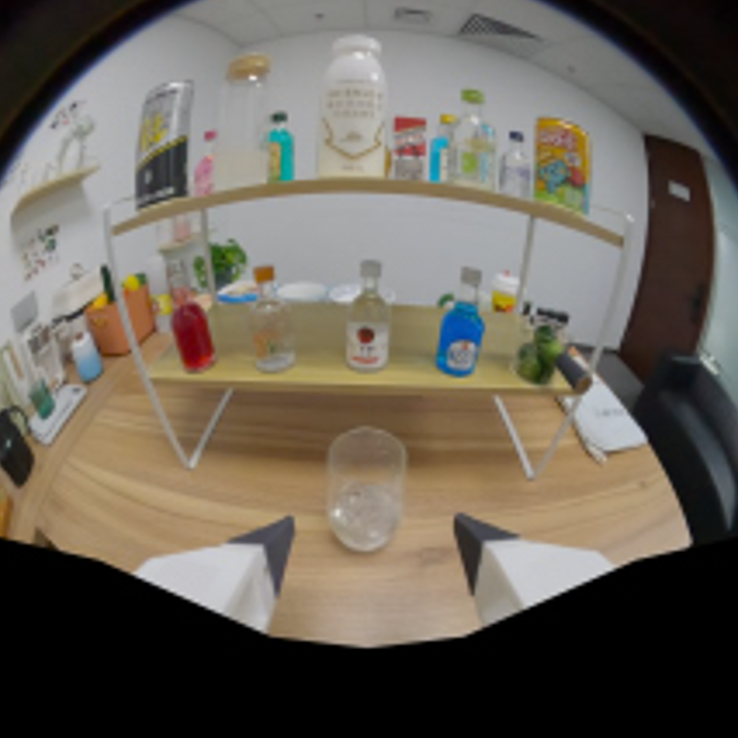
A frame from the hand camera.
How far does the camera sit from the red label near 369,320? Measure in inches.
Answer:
Around 10 in.
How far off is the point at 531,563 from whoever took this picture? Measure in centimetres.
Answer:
Looks like 7 cm.
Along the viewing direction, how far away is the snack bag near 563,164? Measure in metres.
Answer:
Its depth is about 0.16 m.
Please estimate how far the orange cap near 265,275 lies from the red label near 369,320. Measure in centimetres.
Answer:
Around 10 cm.
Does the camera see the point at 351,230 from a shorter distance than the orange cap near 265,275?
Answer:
no
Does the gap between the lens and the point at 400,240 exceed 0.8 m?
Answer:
yes
